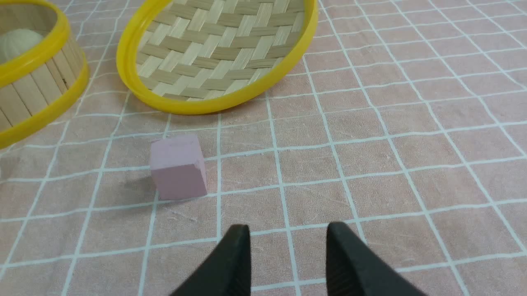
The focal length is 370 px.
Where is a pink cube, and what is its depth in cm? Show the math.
Pixel: (176, 154)
Edges: (173, 137), (182, 198)
Size in the image = √((182 - 173)² + (198 - 137)²) = 62 px
Physical size ≈ 4.6 cm
Distance from the camera = focal length × physical size / size in the image = 370 × 4.6 / 62 = 27.5 cm
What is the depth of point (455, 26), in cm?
45.5
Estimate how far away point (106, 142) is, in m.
0.338
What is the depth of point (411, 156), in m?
0.297
